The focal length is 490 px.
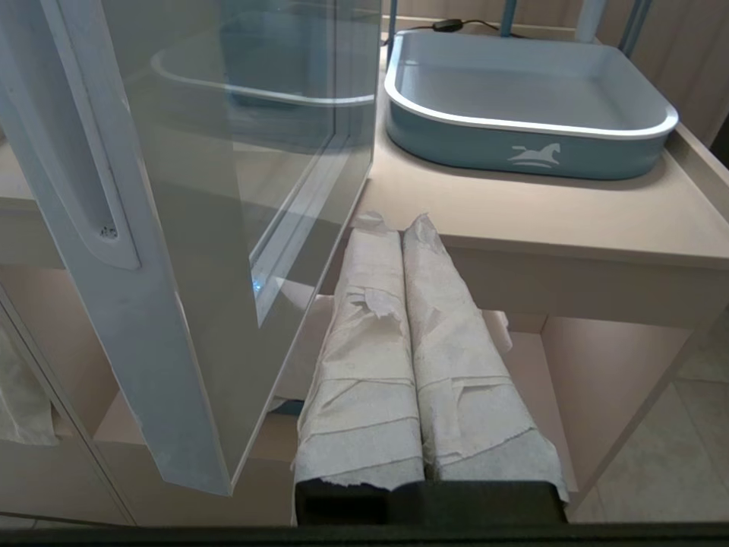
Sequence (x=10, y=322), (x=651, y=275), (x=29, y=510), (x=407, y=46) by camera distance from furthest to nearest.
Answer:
(x=29, y=510)
(x=407, y=46)
(x=10, y=322)
(x=651, y=275)

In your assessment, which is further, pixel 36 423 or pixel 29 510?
pixel 29 510

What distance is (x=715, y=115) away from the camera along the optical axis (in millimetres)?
1062

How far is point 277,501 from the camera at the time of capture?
911 millimetres

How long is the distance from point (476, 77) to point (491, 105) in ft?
0.338

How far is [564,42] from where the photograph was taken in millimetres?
789

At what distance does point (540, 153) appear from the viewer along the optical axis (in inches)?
21.61

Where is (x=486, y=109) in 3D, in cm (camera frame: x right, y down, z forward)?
(17.3, -23.3, 70.6)

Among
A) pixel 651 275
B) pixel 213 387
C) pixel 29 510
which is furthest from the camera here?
pixel 29 510

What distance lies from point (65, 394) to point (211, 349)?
27.54 inches

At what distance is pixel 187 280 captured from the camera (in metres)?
0.171

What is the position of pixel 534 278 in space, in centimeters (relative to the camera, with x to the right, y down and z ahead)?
(17.3, 0.5, 50.6)

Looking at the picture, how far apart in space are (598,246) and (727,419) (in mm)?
1314

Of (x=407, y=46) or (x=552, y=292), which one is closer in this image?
(x=552, y=292)

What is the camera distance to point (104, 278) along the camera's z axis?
163mm

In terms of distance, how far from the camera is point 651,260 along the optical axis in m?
0.477

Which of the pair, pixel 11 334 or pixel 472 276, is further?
pixel 11 334

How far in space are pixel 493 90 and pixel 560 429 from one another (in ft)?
1.954

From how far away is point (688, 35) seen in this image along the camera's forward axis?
0.962 meters

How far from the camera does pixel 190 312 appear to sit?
6.88 inches

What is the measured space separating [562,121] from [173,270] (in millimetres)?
652

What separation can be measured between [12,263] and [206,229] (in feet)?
1.694

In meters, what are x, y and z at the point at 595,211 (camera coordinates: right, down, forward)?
(0.240, -0.065, 0.516)
